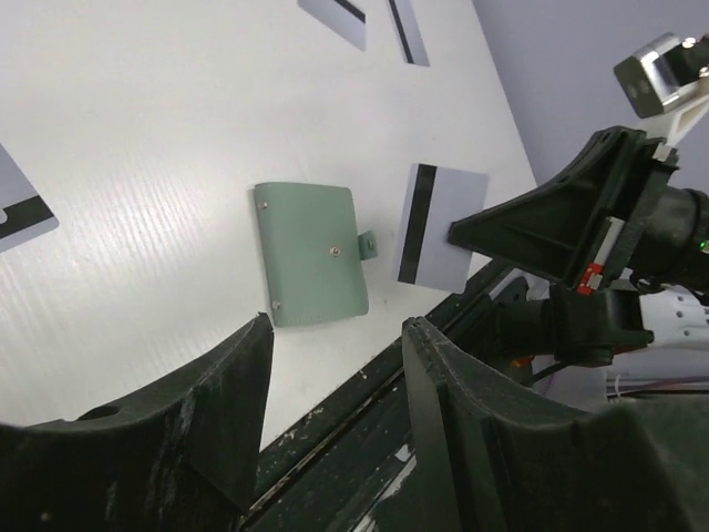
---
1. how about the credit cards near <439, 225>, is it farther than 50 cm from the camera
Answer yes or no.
no
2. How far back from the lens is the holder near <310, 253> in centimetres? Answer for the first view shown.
31.9
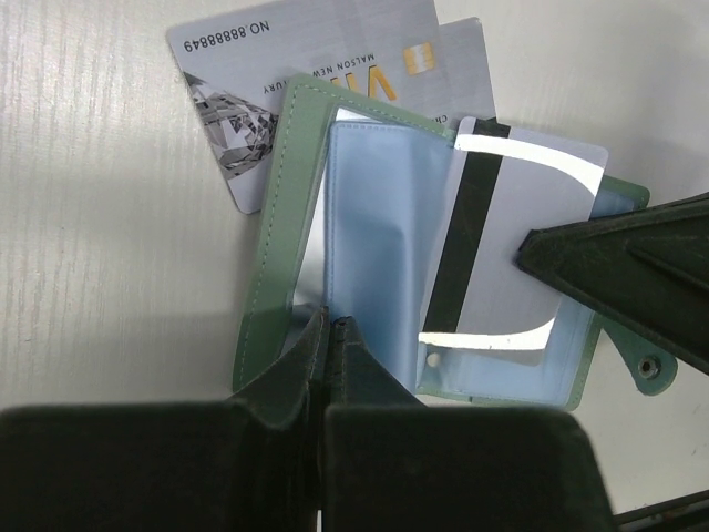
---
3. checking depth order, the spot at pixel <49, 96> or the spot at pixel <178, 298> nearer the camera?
spot at pixel <49, 96>
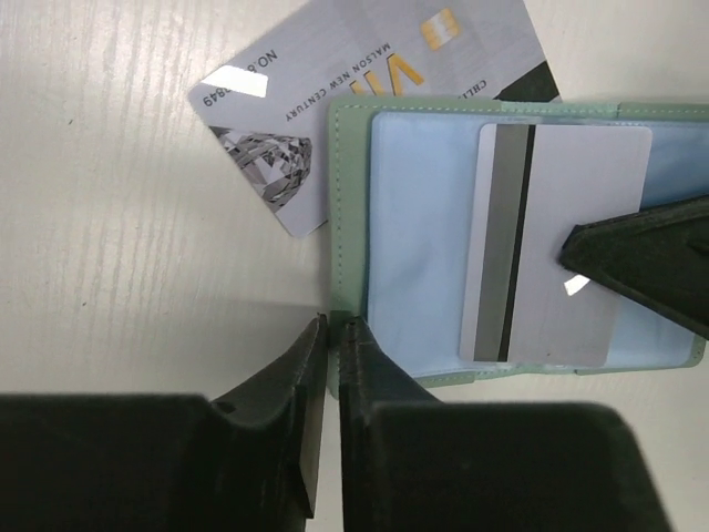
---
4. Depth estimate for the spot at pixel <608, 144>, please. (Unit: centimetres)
14.0
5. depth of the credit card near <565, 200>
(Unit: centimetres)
14.3
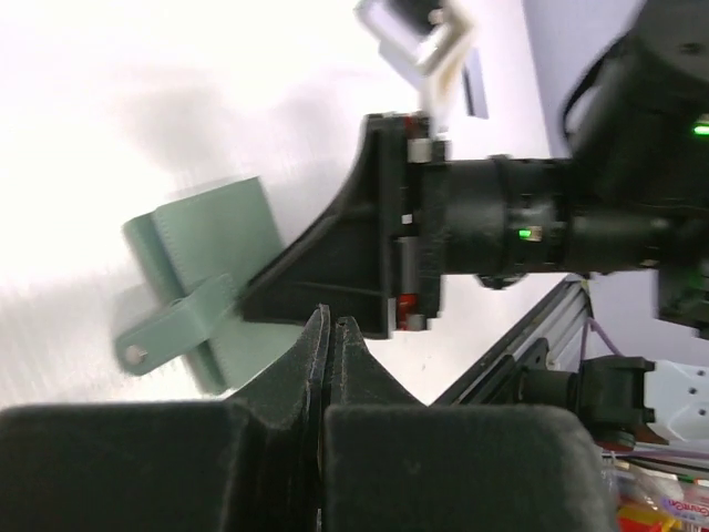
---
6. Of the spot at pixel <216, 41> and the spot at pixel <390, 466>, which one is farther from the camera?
spot at pixel <216, 41>
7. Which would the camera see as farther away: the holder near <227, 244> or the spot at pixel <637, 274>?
spot at pixel <637, 274>
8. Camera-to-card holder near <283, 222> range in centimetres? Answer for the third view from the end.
13.2
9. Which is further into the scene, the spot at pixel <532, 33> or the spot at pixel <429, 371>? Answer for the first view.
spot at pixel <532, 33>
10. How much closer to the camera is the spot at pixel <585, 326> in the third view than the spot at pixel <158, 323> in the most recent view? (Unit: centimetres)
4.2
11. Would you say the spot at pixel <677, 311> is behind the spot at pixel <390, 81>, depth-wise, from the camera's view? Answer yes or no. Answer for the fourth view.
no
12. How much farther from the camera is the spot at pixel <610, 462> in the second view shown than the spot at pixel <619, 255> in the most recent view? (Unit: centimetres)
5.7
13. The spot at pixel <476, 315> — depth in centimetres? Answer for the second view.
16.4
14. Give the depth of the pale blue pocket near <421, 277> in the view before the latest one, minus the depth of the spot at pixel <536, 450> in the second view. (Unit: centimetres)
11.4
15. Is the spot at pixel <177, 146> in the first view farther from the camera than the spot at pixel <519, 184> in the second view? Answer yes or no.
yes
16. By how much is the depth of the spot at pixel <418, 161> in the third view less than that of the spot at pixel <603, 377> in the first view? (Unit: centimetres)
59.4
